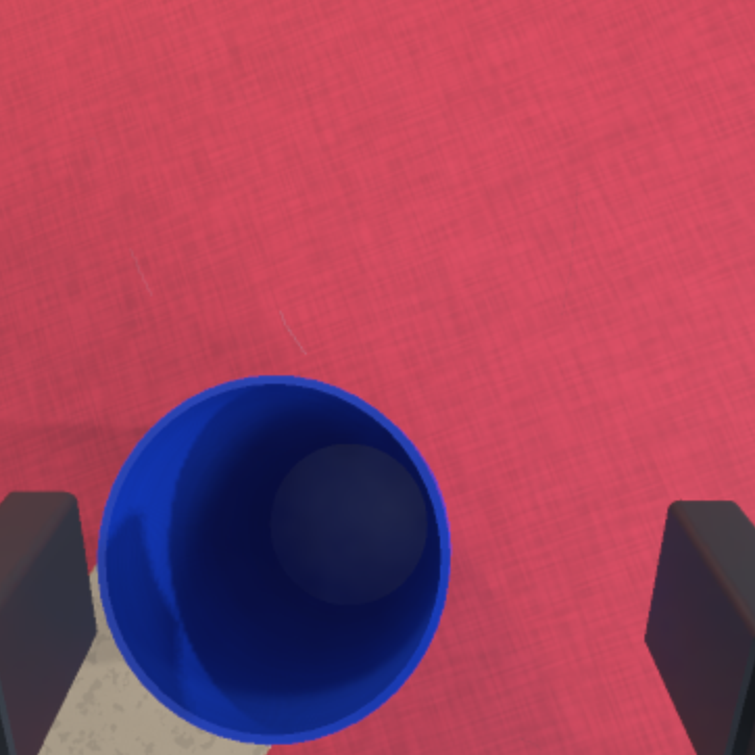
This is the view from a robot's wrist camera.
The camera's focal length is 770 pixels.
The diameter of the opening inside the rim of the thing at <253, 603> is 65 millimeters.
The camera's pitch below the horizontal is 80°.
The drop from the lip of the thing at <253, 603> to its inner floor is 97 millimeters.
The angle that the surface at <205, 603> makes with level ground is 86°.
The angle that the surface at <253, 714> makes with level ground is 89°.
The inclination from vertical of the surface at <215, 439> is 3°.
